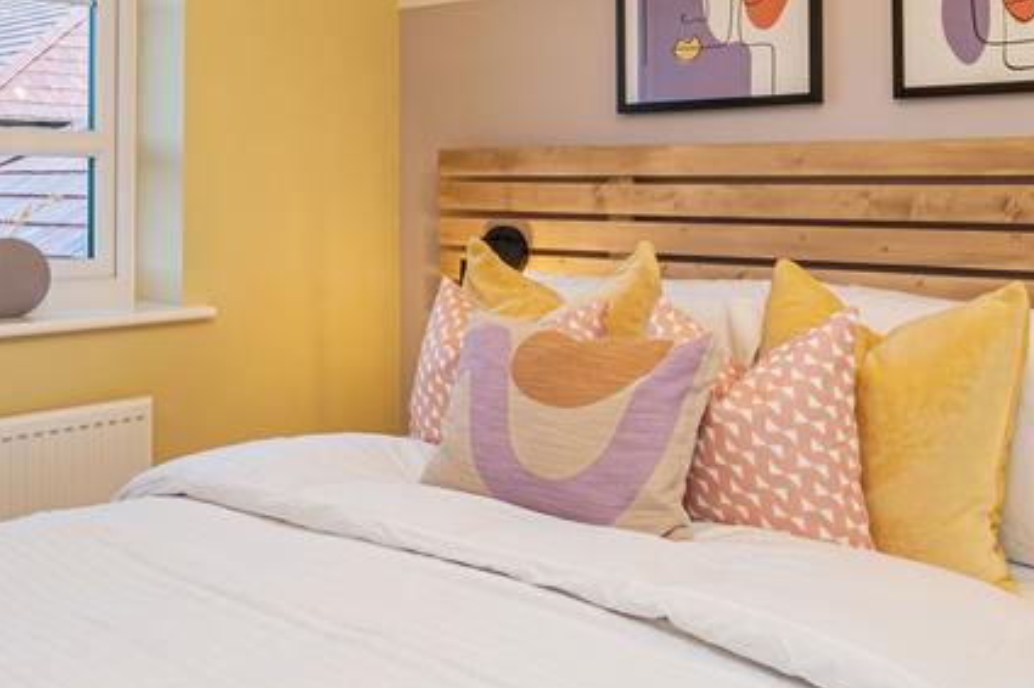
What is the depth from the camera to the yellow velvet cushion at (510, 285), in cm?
258.2
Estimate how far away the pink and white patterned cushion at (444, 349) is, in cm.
247.3
